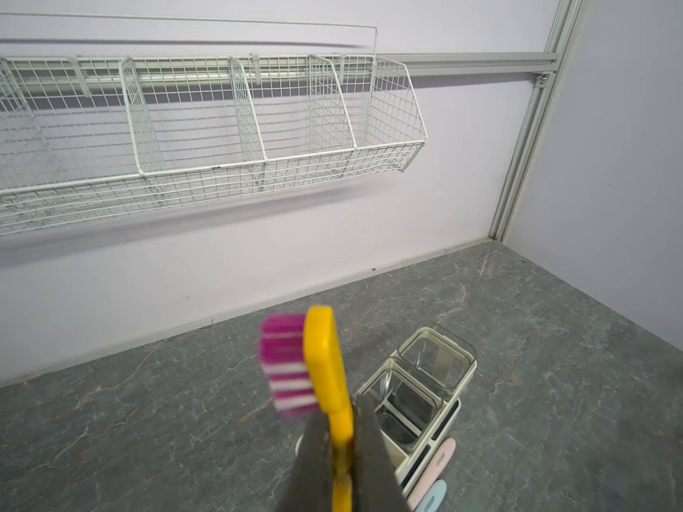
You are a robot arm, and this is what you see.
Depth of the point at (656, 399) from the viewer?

Approximately 430 millimetres

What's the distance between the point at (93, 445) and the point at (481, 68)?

Approximately 805 millimetres

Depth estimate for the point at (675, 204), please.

Approximately 517 millimetres

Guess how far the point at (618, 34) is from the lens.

Approximately 538 millimetres

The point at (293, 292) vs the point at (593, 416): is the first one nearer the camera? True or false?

False

